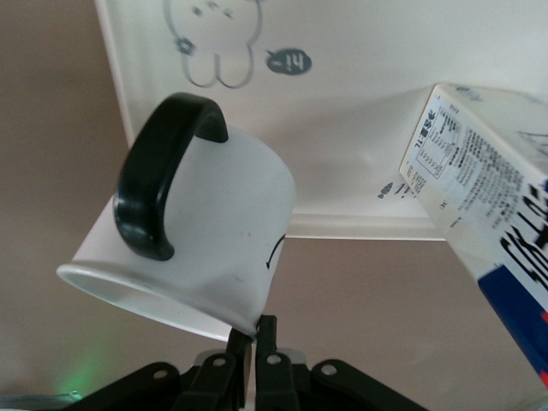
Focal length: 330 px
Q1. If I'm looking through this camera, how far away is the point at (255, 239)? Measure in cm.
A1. around 15.1 centimetres

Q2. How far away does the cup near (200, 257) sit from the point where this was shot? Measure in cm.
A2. around 13.1 centimetres

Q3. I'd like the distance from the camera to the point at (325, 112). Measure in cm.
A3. around 22.7 centimetres

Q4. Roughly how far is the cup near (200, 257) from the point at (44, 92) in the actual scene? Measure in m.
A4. around 0.171 metres

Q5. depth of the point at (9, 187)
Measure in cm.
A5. around 25.4 centimetres

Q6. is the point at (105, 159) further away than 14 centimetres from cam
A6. yes

